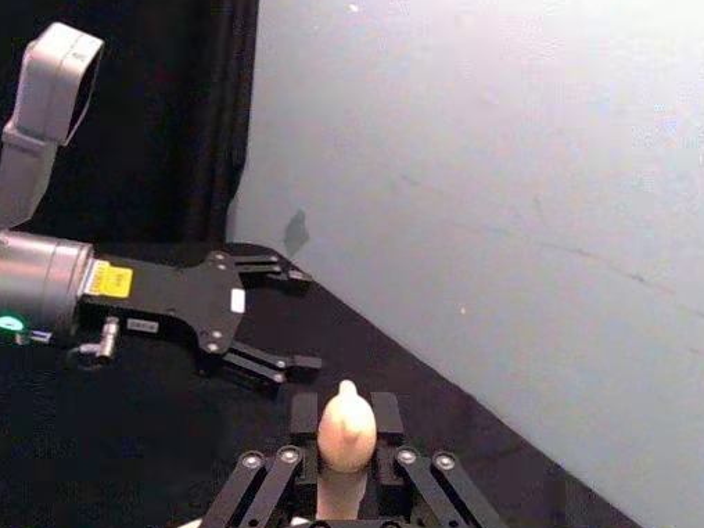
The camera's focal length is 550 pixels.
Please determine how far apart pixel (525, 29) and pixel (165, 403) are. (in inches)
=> They're about 18.0 inches apart.
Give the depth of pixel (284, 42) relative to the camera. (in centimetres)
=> 83.4 centimetres or so.
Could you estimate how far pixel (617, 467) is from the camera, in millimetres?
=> 457 millimetres.
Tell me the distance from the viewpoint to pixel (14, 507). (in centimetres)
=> About 32.1 centimetres from the camera.
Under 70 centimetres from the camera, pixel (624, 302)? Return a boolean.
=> True
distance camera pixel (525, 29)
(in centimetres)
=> It's roughly 49.7 centimetres from the lens.
